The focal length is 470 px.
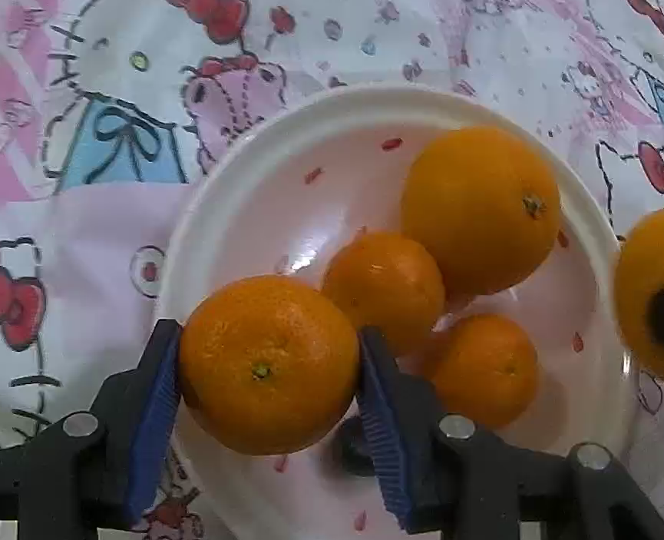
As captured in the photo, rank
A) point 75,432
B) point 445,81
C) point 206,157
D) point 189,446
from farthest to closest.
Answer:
point 445,81 > point 206,157 > point 189,446 > point 75,432

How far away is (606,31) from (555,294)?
0.192m

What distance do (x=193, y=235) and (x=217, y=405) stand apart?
0.069 metres

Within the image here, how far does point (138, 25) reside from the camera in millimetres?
174

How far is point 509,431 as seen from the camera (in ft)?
0.597

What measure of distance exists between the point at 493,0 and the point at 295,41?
130 millimetres

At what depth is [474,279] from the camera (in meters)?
0.165

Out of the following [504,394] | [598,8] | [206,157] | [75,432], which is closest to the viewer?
[75,432]

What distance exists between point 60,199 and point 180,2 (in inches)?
4.26

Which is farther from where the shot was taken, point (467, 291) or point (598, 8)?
point (598, 8)

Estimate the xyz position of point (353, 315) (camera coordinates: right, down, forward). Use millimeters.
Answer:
(7, 15, 152)

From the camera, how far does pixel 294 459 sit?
0.156 m

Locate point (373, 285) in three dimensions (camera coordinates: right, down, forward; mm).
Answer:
(13, 5, 149)

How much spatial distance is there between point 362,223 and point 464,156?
0.051 m

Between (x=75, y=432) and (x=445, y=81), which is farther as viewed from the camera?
(x=445, y=81)

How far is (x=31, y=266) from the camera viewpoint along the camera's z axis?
0.141 meters

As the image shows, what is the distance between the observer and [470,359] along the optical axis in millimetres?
155

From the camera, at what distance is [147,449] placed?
77 mm

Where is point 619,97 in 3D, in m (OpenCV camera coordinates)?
(0.173, -0.094, 0.229)

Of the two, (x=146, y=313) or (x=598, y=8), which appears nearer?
(x=146, y=313)

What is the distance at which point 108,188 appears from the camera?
15.4 cm

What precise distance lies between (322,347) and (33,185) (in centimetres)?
12.7

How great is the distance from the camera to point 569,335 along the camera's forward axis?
195mm
